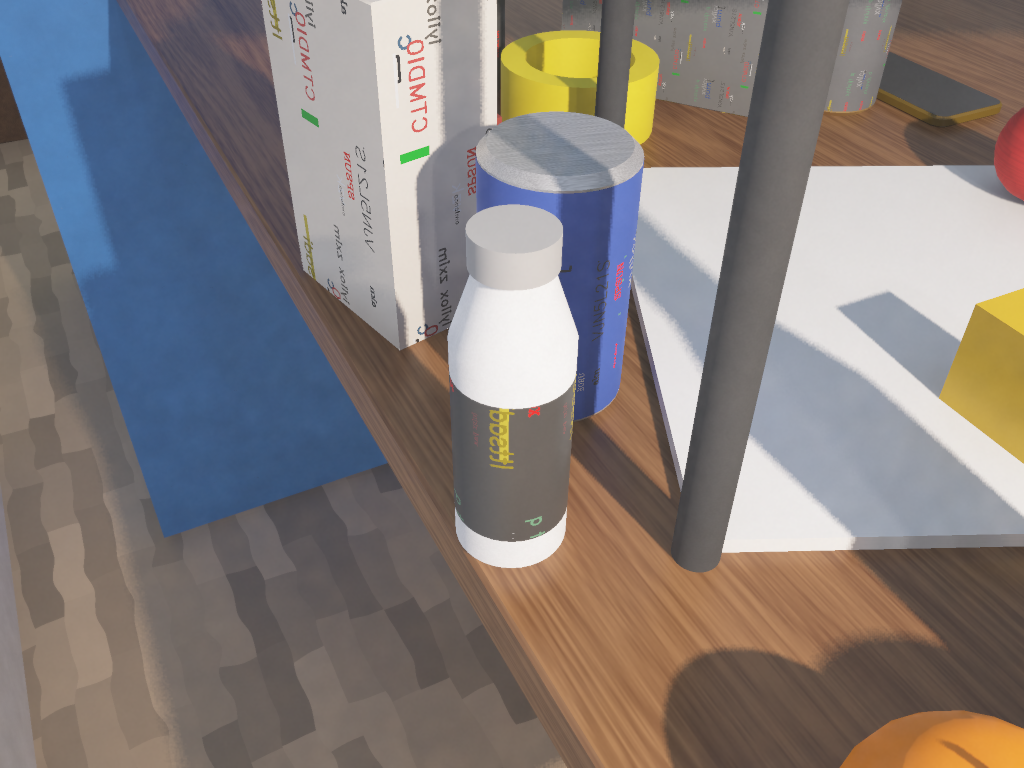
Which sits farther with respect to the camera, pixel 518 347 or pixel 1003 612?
pixel 1003 612

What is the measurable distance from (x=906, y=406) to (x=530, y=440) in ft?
0.659

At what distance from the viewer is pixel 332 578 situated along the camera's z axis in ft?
4.519

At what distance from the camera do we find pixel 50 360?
177.5cm

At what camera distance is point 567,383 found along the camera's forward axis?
1.014 ft

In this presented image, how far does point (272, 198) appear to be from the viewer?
57.8 cm

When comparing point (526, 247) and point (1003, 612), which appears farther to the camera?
point (1003, 612)

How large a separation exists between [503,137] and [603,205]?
0.168 ft

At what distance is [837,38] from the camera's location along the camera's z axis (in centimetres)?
22.9

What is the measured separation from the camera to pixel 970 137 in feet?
2.155

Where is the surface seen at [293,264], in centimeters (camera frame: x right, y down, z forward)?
(-12.2, -6.7, 51.9)

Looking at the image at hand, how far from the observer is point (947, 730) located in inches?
9.30

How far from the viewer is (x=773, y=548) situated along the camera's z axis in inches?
14.19

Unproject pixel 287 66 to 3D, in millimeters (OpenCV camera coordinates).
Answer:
(-103, -146, 428)

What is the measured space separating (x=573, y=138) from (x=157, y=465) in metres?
1.139

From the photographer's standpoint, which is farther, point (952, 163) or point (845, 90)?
point (845, 90)

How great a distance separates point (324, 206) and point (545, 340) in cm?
20.8
